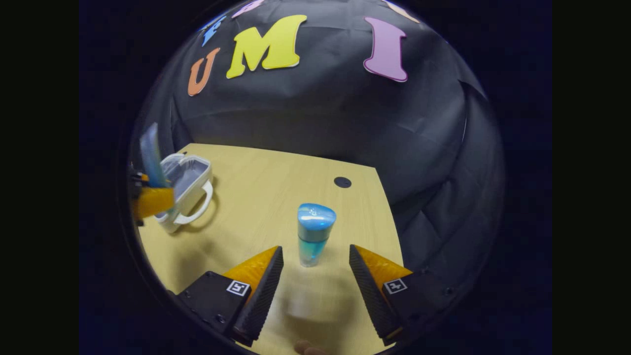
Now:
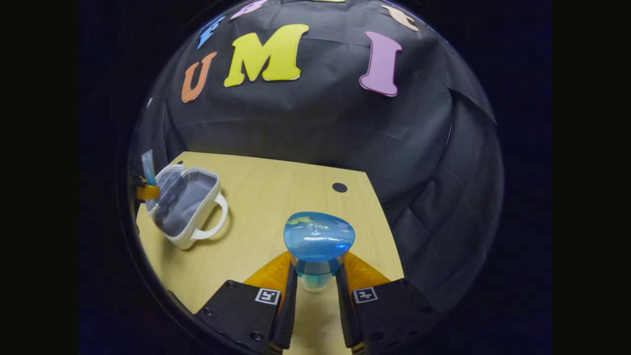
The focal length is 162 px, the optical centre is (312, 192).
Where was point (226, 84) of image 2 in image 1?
[228, 75]
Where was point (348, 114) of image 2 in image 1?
[354, 102]
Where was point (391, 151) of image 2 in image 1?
[403, 145]
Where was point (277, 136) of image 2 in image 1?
[279, 126]
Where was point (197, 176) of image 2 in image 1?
[194, 165]
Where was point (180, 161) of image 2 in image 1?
[184, 152]
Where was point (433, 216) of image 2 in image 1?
[447, 220]
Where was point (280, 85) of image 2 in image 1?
[280, 72]
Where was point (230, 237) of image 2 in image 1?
[215, 226]
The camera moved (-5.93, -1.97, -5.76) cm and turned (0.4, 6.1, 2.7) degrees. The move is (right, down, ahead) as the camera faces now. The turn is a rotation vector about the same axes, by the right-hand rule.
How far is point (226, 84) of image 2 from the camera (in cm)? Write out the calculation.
In image 1: (228, 75)
Lens distortion: too large to triangulate
Depth by eye ≈ 46.2 cm
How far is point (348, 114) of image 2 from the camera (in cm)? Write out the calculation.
In image 1: (354, 102)
Lens distortion: too large to triangulate
Depth by eye ≈ 53.9 cm
